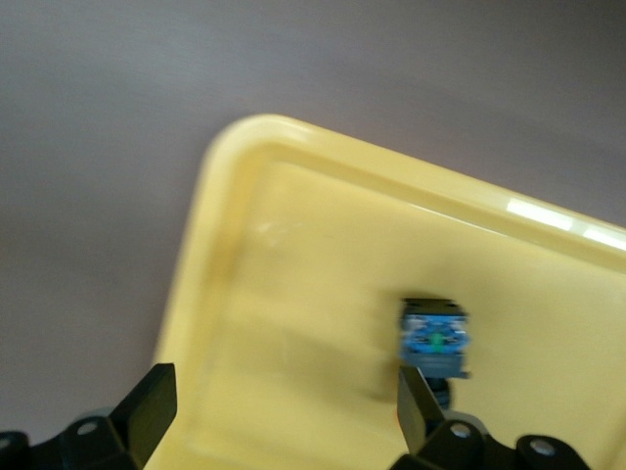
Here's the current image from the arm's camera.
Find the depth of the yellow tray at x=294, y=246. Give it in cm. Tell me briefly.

I'd say 24.0cm.

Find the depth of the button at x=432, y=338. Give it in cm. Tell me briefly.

I'd say 21.9cm.

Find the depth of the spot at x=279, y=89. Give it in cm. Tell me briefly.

I'd say 22.3cm.

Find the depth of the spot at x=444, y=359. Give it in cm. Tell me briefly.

I'd say 22.0cm.

